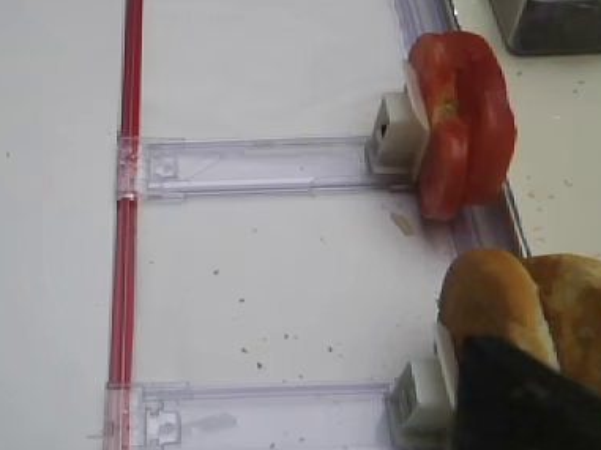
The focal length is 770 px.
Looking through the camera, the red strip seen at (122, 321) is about 36.0 centimeters away.
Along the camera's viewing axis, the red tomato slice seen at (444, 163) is 34.2 centimeters out.
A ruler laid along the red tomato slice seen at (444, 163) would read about 4.5 centimeters.
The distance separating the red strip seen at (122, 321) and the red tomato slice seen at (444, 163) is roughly 16.2 centimeters.
